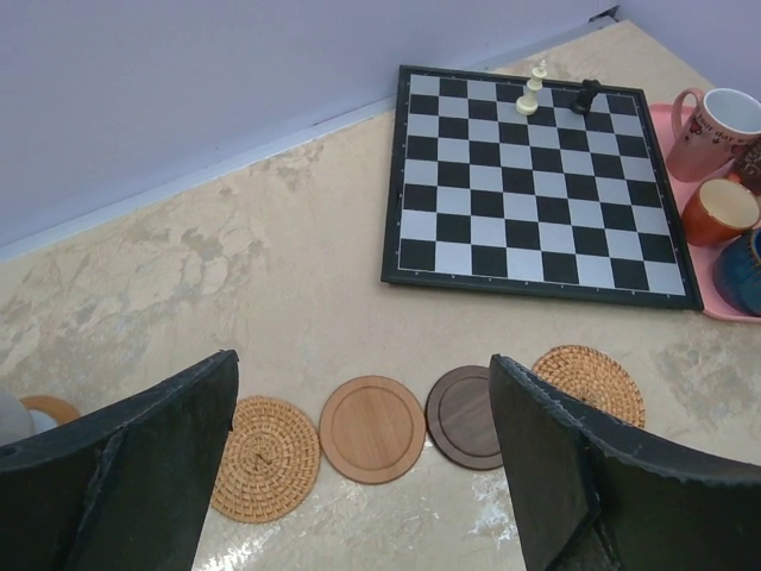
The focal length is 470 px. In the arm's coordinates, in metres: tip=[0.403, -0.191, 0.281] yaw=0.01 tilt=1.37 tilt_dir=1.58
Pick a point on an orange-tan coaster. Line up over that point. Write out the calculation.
Orange-tan coaster: at (371, 421)
Spot straight below the gripper: (366, 481)
Offset right in the image ~ 0.003 m
Offset up in the image ~ 0.047 m
Image right, in the arm's axes = (cos(yaw), sin(yaw)) = (cos(0.01), sin(0.01)) = (1.000, 0.010)
Image up, in the arm's axes = (-sin(yaw), cos(yaw)) = (-0.010, 1.000)
Move = offset right * image right + offset up * image up = 0.003 * (1.000, 0.010) + 0.047 * (-0.010, 1.000) = (0.003, 0.047) m
Target = tip + move = (0.403, -0.191) + (0.003, 0.047) = (0.406, -0.144) m
Length of the move = sqrt(0.003**2 + 0.047**2) = 0.047 m
Already lined up (within 0.02 m)? 0.047 >= 0.02, so no
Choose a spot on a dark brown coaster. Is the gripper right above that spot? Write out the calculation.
Dark brown coaster: at (458, 407)
Spot straight below the gripper: (366, 481)
Offset right in the image ~ 0.079 m
Offset up in the image ~ 0.060 m
Image right, in the arm's axes = (cos(yaw), sin(yaw)) = (cos(0.01), sin(0.01)) = (1.000, 0.010)
Image up, in the arm's axes = (-sin(yaw), cos(yaw)) = (-0.010, 1.000)
Move = offset right * image right + offset up * image up = 0.079 * (1.000, 0.010) + 0.060 * (-0.010, 1.000) = (0.078, 0.061) m
Target = tip + move = (0.403, -0.191) + (0.078, 0.061) = (0.481, -0.130) m
Length of the move = sqrt(0.078**2 + 0.061**2) = 0.099 m
Lined up (within 0.02 m)? 0.099 >= 0.02, so no
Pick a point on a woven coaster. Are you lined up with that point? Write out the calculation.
Woven coaster: at (270, 458)
Spot straight below the gripper: (366, 481)
Offset right in the image ~ -0.079 m
Offset up in the image ~ 0.016 m
Image right, in the arm's axes = (cos(yaw), sin(yaw)) = (cos(0.01), sin(0.01)) = (1.000, 0.010)
Image up, in the arm's axes = (-sin(yaw), cos(yaw)) = (-0.010, 1.000)
Move = offset right * image right + offset up * image up = -0.079 * (1.000, 0.010) + 0.016 * (-0.010, 1.000) = (-0.079, 0.015) m
Target = tip + move = (0.403, -0.191) + (-0.079, 0.015) = (0.324, -0.176) m
Length of the move = sqrt((-0.079)**2 + 0.015**2) = 0.080 m
Lined up (within 0.02 m)? 0.080 >= 0.02, so no
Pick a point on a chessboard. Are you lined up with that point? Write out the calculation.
Chessboard: at (548, 202)
Spot straight below the gripper: (366, 481)
Offset right in the image ~ 0.189 m
Offset up in the image ~ 0.275 m
Image right, in the arm's axes = (cos(yaw), sin(yaw)) = (cos(0.01), sin(0.01)) = (1.000, 0.010)
Image up, in the arm's axes = (-sin(yaw), cos(yaw)) = (-0.010, 1.000)
Move = offset right * image right + offset up * image up = 0.189 * (1.000, 0.010) + 0.275 * (-0.010, 1.000) = (0.186, 0.277) m
Target = tip + move = (0.403, -0.191) + (0.186, 0.277) = (0.589, 0.086) m
Length of the move = sqrt(0.186**2 + 0.277**2) = 0.334 m
Lined up (within 0.02 m)? 0.334 >= 0.02, so no
